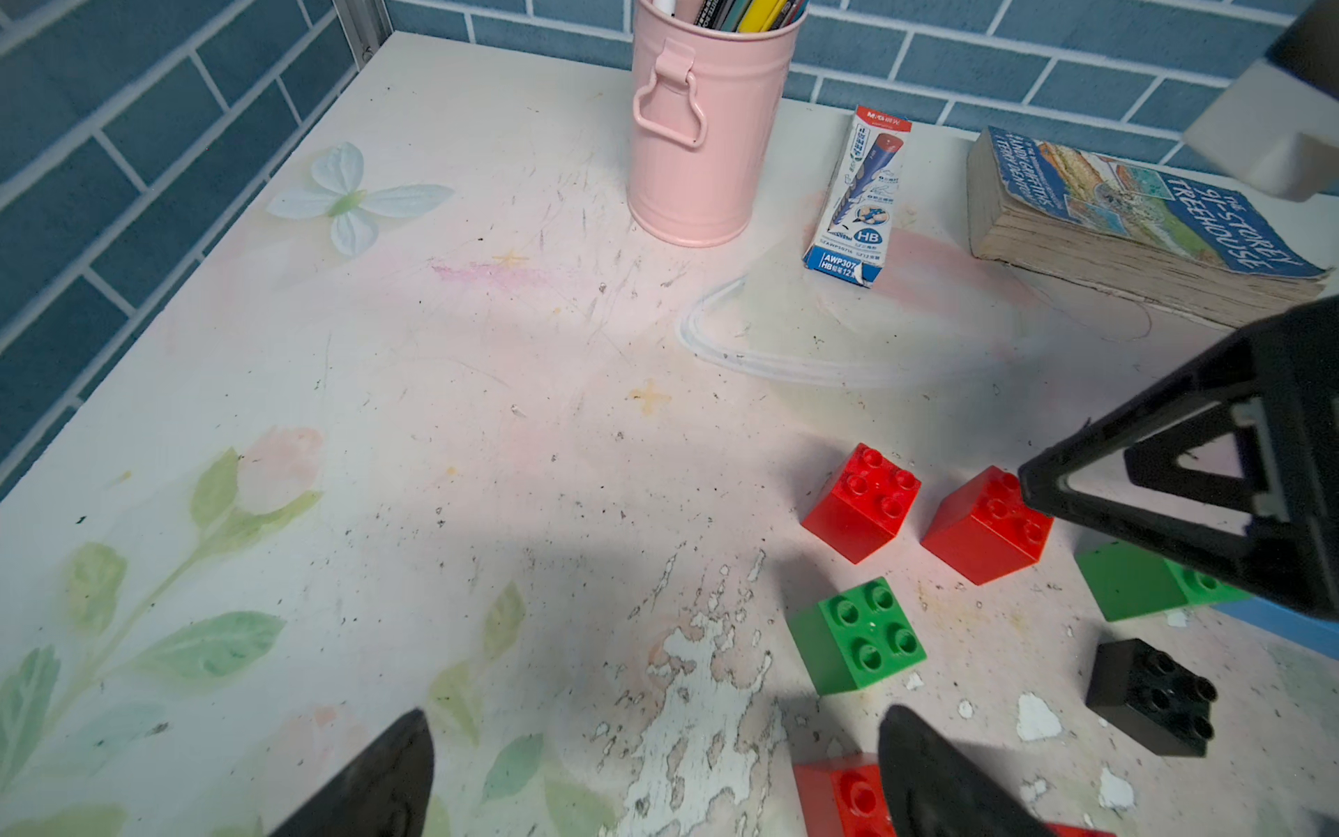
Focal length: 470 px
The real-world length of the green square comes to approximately 5 cm.
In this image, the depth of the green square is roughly 18 cm.
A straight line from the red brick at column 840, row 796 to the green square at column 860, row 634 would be 5 cm long.
